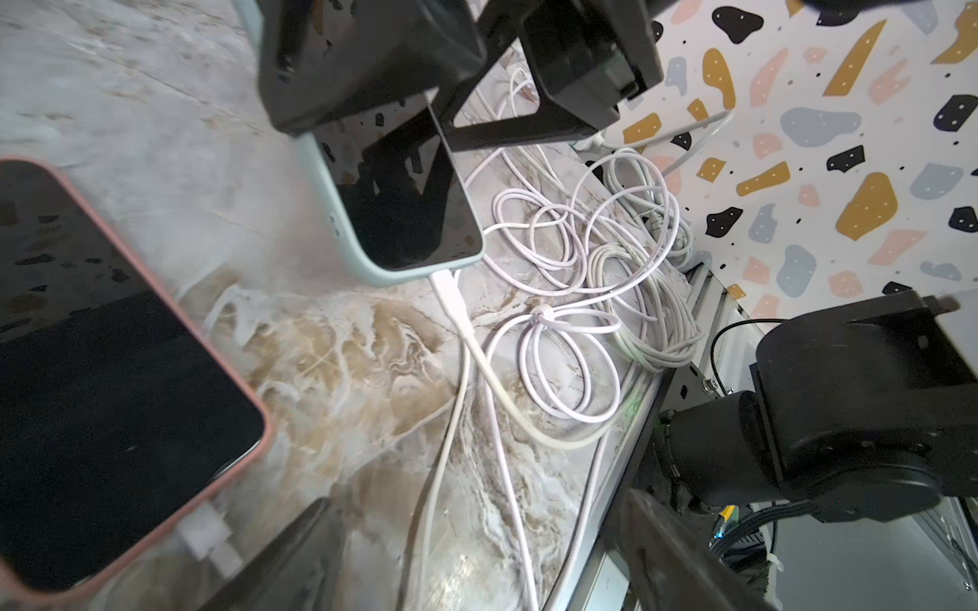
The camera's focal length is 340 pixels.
- the pink-cased phone left or right of hand: left
